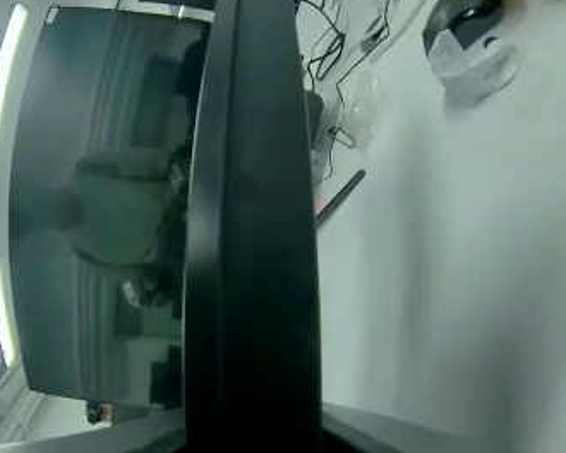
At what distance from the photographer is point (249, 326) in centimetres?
5.9

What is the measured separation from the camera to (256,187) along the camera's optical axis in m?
0.071

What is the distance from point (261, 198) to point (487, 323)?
0.174 metres

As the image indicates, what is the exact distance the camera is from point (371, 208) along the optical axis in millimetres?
294

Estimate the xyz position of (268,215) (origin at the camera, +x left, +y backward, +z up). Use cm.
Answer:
(0.4, -6.9, 0.3)

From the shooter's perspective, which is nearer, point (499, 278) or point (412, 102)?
point (499, 278)

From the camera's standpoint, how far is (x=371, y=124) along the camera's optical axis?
0.327 metres

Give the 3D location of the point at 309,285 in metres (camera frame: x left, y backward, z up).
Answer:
(-0.007, -0.065, -0.015)

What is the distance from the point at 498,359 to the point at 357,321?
15.4cm

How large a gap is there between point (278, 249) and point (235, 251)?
11 millimetres

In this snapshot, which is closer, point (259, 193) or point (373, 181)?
point (259, 193)

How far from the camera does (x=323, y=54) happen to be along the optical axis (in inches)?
20.66

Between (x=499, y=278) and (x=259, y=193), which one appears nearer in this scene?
(x=259, y=193)

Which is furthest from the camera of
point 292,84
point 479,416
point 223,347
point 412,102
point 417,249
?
point 412,102

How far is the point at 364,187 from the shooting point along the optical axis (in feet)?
1.037

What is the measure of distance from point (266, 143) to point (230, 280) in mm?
42

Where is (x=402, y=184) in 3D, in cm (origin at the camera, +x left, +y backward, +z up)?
(-12.1, -25.4, 4.5)

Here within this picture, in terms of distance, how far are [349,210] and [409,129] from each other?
0.123 m

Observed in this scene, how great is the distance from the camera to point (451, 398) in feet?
0.472

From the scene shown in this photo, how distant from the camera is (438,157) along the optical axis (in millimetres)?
216

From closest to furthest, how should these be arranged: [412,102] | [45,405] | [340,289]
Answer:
1. [412,102]
2. [340,289]
3. [45,405]

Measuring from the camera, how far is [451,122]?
0.677 ft

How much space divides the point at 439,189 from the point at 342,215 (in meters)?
0.153
